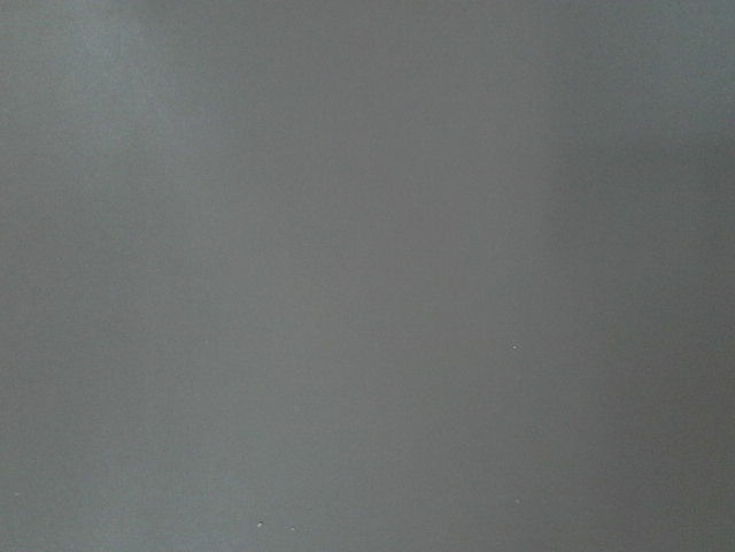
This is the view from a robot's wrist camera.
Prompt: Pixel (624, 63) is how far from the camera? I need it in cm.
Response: approx. 35.4 cm

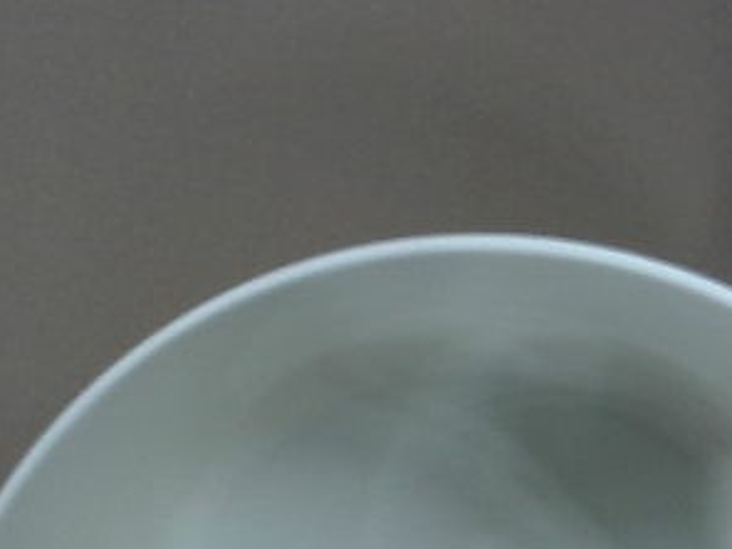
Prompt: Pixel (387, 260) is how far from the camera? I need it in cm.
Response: approx. 11.6 cm

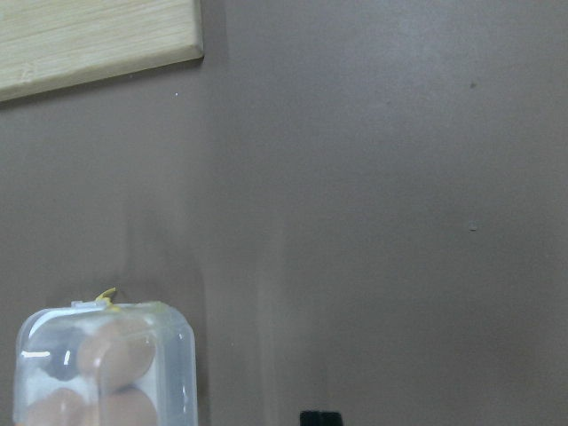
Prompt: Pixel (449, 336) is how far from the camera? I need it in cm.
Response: approx. 25.6 cm

